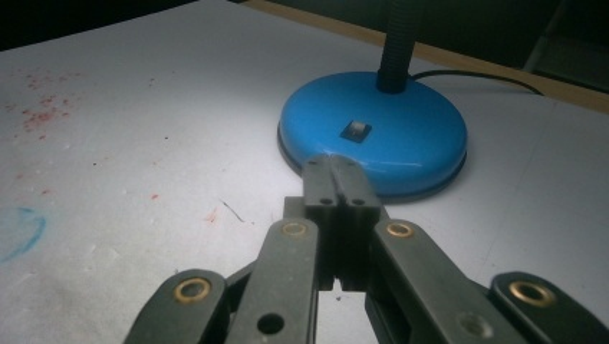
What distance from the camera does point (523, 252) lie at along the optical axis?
17.3 cm

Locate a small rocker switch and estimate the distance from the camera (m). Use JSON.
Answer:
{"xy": [355, 129], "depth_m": 0.209}

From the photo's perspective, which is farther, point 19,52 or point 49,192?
point 19,52

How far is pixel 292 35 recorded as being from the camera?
1.358 feet

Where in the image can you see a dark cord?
(473,73)

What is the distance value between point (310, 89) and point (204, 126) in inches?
3.65

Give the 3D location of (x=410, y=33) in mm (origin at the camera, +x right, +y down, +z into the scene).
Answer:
(76, -99, 222)

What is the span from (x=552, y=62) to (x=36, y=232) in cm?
164.2

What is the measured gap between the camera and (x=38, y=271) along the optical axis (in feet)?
0.53

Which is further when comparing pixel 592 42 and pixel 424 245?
pixel 592 42

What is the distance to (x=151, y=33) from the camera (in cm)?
40.4

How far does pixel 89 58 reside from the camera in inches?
13.72

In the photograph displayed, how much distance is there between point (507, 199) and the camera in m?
0.20

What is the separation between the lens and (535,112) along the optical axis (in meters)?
0.28

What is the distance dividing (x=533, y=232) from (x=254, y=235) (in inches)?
6.47

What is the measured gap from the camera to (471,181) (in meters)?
0.21

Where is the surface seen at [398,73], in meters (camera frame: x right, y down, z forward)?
(0.073, -0.076, 0.241)

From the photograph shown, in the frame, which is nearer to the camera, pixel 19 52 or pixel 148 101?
pixel 148 101
